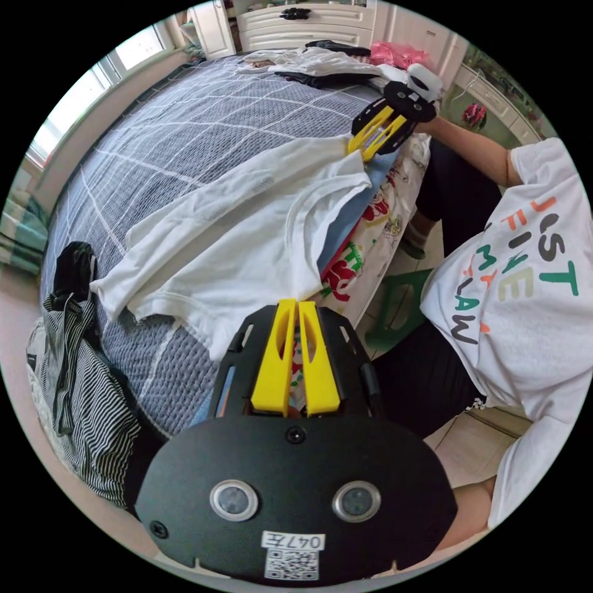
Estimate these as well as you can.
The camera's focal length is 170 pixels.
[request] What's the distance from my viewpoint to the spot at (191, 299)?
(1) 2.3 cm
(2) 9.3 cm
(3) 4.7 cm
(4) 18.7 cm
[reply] 4
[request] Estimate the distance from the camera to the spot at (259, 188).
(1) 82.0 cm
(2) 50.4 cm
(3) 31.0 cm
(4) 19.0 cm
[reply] 4
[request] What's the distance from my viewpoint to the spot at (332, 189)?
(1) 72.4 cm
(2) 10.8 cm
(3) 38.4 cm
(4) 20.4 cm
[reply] 4
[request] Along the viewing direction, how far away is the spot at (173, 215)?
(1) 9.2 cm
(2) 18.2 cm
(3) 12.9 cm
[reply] 2
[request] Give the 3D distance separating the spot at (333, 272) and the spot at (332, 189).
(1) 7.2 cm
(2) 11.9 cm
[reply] 2
